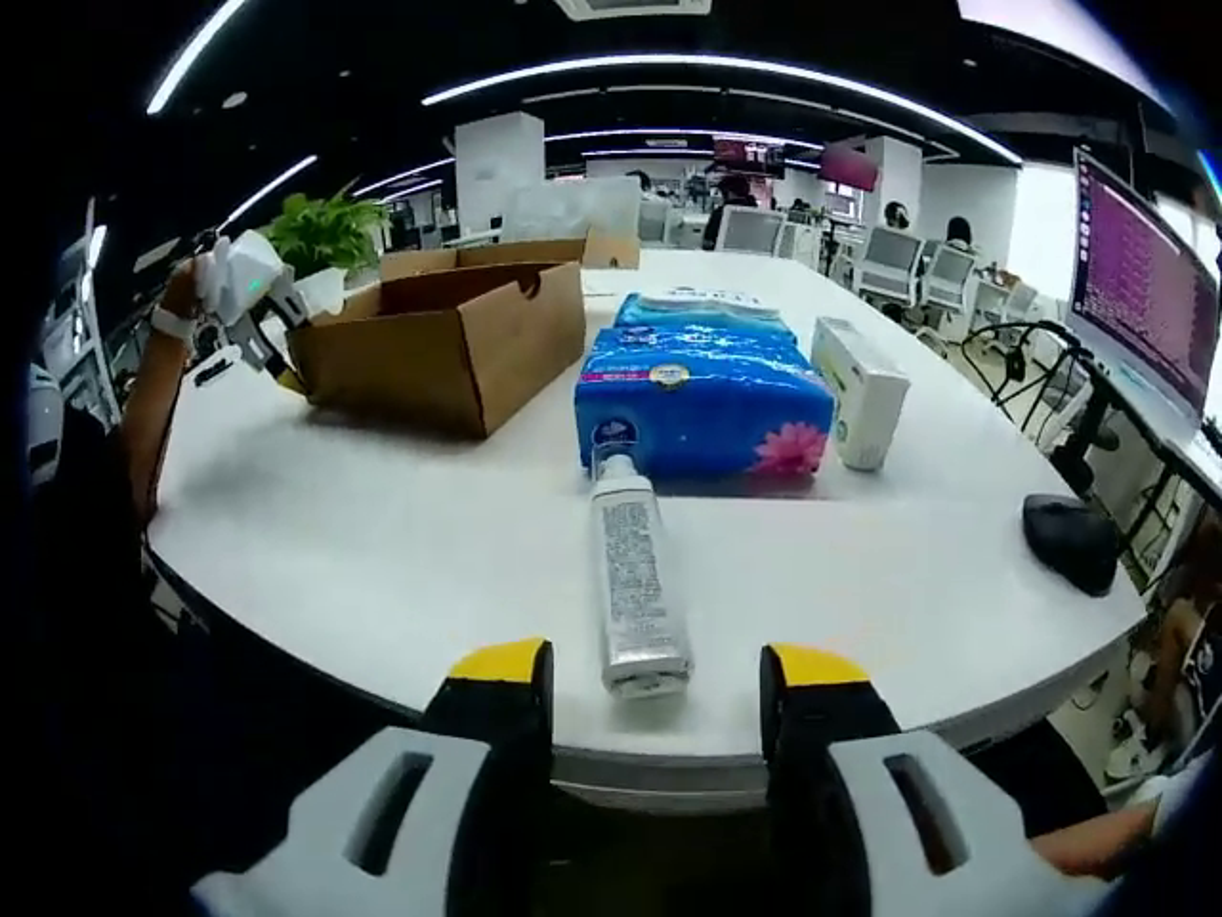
Considering only the image's vertical axis, to reach the bottle near (636, 583), which way does the blue pack near (701, 386) need to move?
Down
Camera-relative depth: does the blue pack near (701, 386) move closer or farther to get to the bottle near (636, 583)?
Closer
If the gripper fingers can only open to 4.4cm, is the bottle near (636, 583) too wide to fit between them? Write 1 for yes and 0 for no.
0
